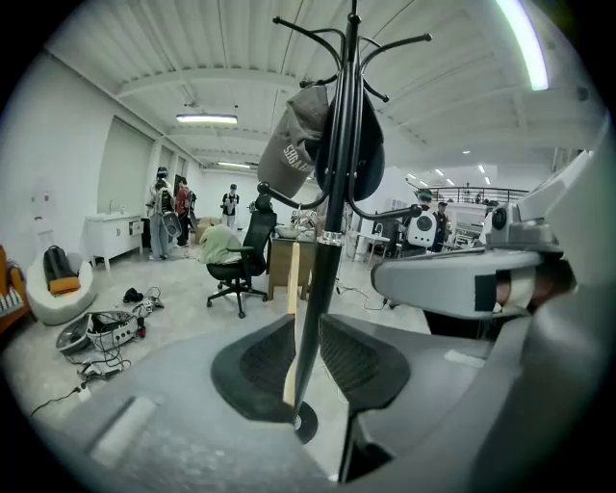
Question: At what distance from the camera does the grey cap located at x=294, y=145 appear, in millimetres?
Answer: 237

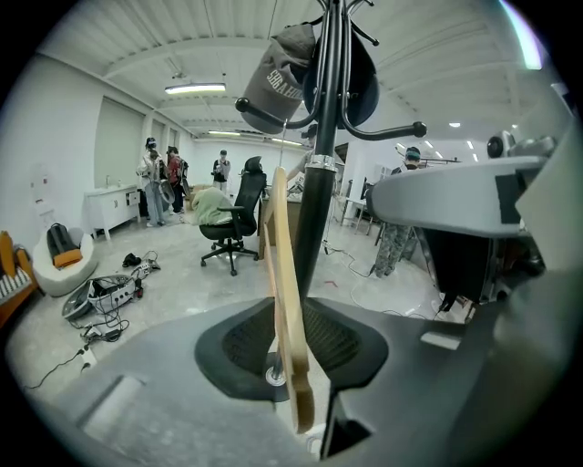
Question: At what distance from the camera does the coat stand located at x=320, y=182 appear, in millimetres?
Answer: 208

